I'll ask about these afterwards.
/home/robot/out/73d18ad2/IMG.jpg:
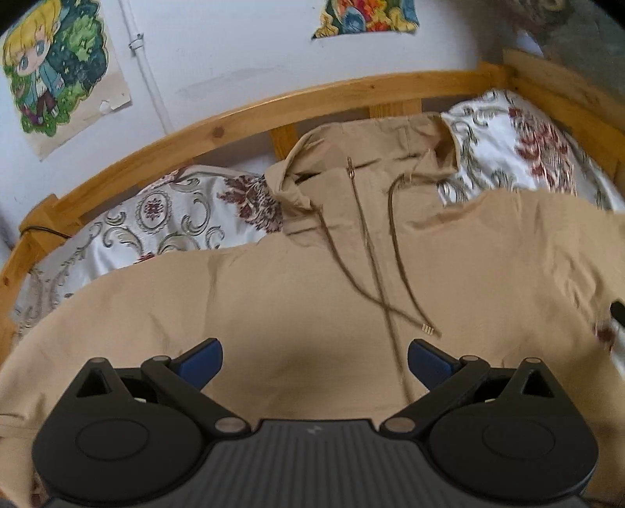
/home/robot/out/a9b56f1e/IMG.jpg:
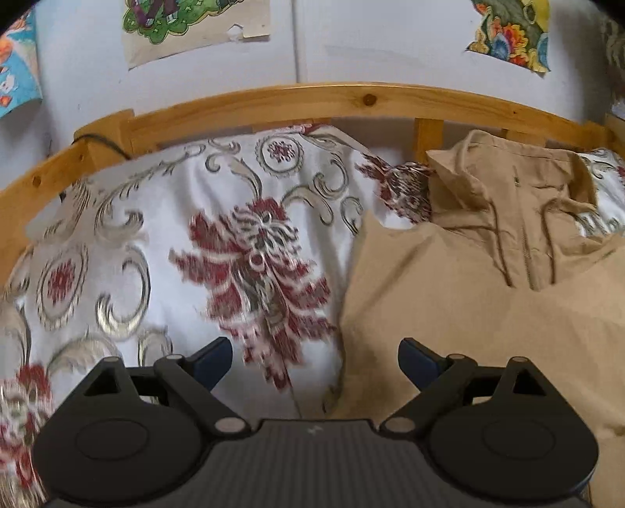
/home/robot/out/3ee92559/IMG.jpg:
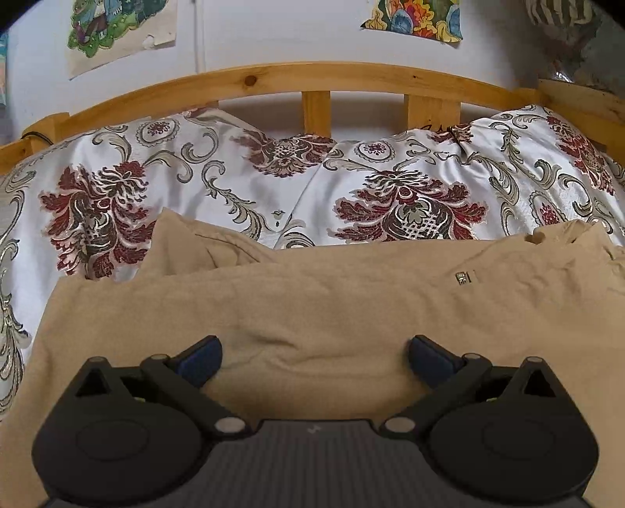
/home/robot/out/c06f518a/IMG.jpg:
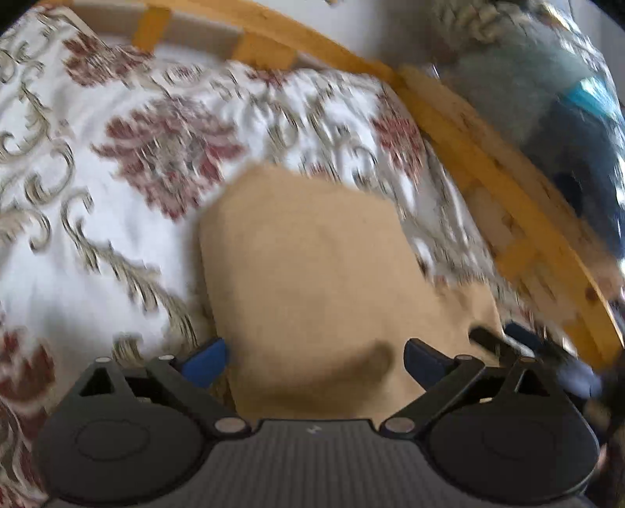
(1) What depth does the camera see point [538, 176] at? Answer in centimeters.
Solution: 40.2 cm.
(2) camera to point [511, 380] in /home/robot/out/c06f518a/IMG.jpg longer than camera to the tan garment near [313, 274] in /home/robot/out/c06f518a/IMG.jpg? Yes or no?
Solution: No.
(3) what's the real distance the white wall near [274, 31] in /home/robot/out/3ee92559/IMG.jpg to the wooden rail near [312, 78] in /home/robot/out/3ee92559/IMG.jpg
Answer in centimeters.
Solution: 14.2 cm.
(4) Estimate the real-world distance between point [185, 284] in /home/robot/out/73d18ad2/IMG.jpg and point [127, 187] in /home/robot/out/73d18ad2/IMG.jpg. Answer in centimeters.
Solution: 27.1 cm.
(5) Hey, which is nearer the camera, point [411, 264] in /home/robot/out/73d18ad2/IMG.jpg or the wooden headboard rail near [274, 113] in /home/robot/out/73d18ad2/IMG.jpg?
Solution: Point [411, 264] in /home/robot/out/73d18ad2/IMG.jpg.
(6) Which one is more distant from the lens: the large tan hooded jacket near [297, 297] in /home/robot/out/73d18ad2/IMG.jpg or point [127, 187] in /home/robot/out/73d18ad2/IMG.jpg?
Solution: Point [127, 187] in /home/robot/out/73d18ad2/IMG.jpg.
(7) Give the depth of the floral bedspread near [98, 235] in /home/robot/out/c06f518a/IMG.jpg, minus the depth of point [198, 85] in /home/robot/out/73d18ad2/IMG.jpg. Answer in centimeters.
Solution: -26.2 cm.
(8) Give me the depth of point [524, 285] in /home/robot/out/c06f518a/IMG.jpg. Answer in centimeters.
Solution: 45.6 cm.
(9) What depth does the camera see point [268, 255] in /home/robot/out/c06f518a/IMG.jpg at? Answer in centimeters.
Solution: 16.3 cm.
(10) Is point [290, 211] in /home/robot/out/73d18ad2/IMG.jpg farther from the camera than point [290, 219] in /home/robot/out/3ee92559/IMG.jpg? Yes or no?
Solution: Yes.
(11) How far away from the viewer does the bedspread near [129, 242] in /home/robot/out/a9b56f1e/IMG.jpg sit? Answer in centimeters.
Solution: 20.8 cm.
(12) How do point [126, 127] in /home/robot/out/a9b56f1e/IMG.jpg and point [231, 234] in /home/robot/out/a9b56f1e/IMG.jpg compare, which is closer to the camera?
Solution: Point [231, 234] in /home/robot/out/a9b56f1e/IMG.jpg.
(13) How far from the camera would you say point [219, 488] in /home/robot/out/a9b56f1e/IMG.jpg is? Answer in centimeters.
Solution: 3.8 cm.
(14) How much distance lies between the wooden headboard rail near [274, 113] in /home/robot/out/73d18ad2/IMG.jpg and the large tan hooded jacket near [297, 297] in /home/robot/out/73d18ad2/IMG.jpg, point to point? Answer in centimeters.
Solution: 32.6 cm.
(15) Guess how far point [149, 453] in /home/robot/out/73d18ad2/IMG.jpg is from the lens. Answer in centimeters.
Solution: 4.3 cm.
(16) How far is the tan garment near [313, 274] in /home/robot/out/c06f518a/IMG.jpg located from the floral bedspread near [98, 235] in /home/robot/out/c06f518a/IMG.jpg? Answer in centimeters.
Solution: 15.8 cm.
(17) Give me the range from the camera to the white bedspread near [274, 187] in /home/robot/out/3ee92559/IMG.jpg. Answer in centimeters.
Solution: 33.9 cm.
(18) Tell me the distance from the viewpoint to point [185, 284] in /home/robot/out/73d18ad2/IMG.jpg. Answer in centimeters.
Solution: 34.2 cm.
